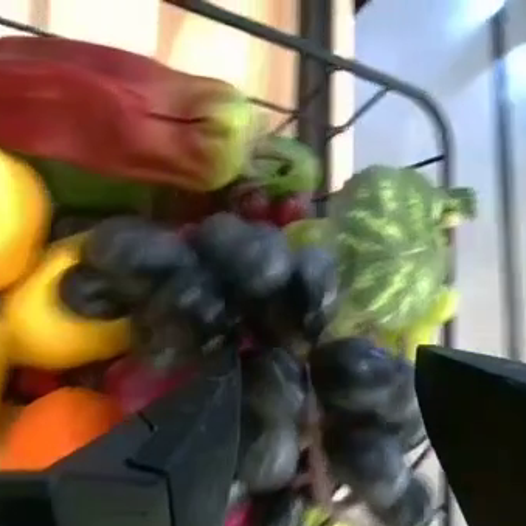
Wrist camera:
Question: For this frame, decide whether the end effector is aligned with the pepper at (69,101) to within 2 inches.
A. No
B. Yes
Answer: A

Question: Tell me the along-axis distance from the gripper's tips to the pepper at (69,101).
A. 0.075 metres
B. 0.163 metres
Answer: A

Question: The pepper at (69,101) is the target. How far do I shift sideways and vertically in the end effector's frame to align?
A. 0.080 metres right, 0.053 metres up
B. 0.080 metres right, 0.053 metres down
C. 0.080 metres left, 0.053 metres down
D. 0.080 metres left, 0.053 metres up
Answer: D

